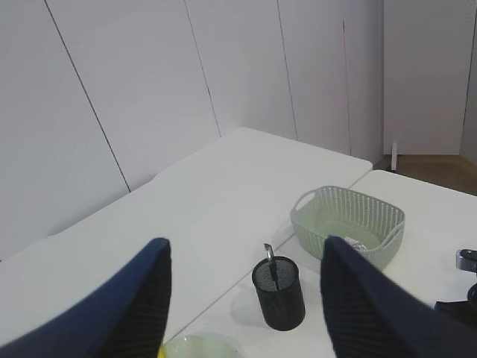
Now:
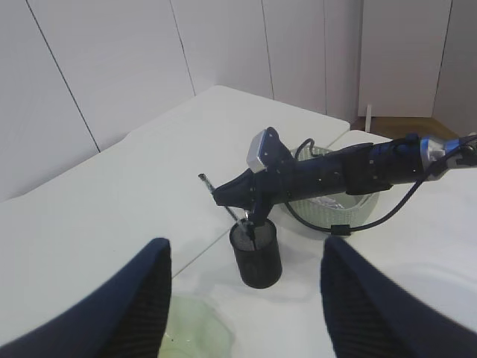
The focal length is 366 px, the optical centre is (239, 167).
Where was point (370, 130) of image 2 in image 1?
[396, 169]
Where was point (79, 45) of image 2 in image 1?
[114, 95]
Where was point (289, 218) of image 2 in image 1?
[313, 258]
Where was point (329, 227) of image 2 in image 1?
hidden
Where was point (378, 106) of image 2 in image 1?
[405, 143]
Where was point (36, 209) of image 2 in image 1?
[69, 248]
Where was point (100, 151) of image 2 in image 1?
[130, 190]
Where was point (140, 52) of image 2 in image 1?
[169, 99]
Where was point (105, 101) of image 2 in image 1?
[136, 145]
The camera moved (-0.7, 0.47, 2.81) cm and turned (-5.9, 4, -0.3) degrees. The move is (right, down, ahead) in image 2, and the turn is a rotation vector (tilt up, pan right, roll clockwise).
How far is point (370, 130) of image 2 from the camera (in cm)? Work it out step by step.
In image 1: (396, 169)
Lens distortion: small
Corrected for the turn = (396, 169) rotated by (5.9, -4, 0.3) degrees = (367, 132)
Parallax in x = 367 - 370 = -3 px, too small to triangulate
Estimated depth ≈ 223.3 cm
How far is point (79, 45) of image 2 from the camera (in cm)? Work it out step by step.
In image 1: (114, 95)
Lens distortion: small
Corrected for the turn = (114, 95) rotated by (5.9, -4, 0.3) degrees = (81, 52)
Parallax in y = 52 - 45 = 7 px, too small to triangulate
Estimated depth ≈ 100.4 cm
